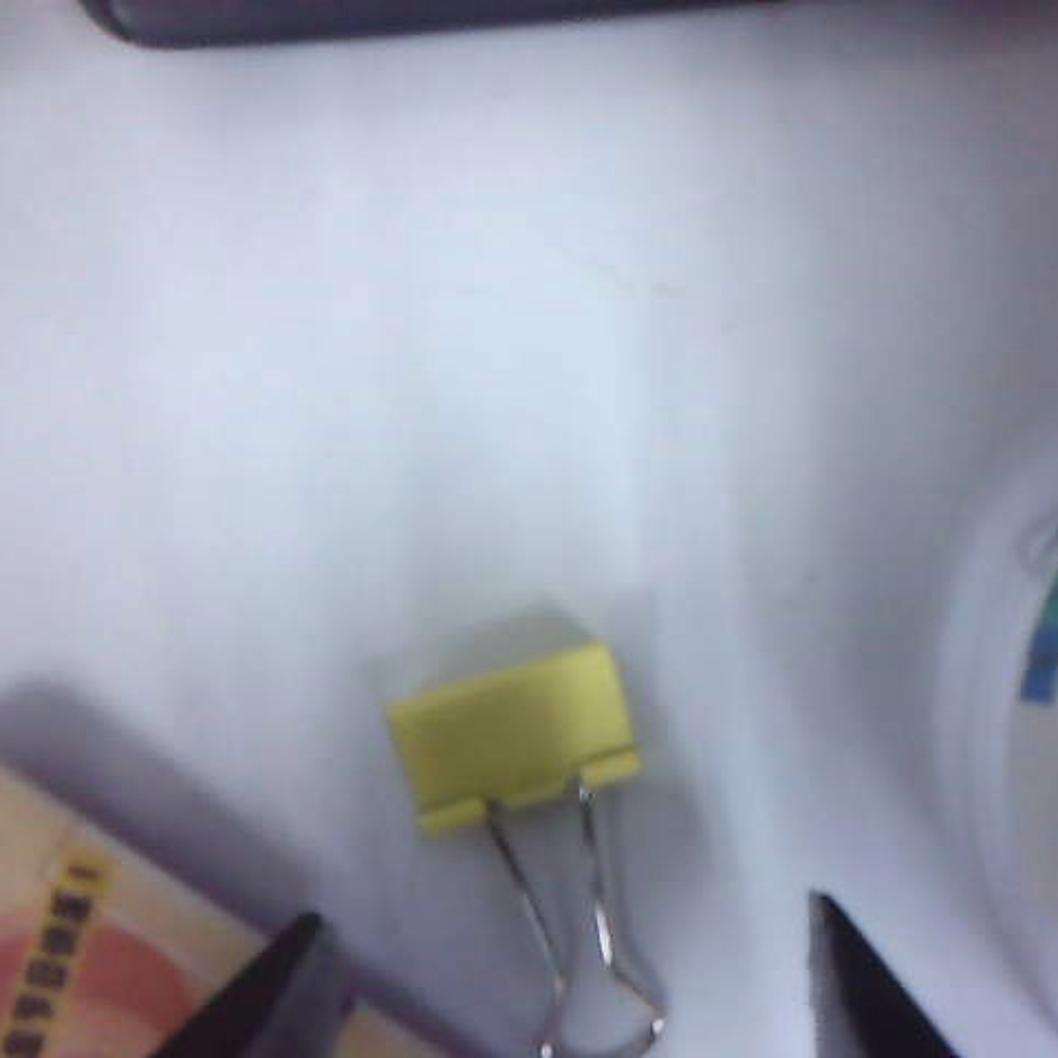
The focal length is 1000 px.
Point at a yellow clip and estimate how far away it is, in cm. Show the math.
Pixel: (510, 737)
Edges: (407, 770), (624, 706)
Size in pixels = √((624 − 407)² + (770 − 706)²) = 226 px
Real size ≈ 2.5 cm
Depth = focal length × real size / size in pixels = 1000 × 2.5 / 226 = 11.1 cm
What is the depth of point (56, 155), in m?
0.125
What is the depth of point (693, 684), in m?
0.124
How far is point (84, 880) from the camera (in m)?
0.106
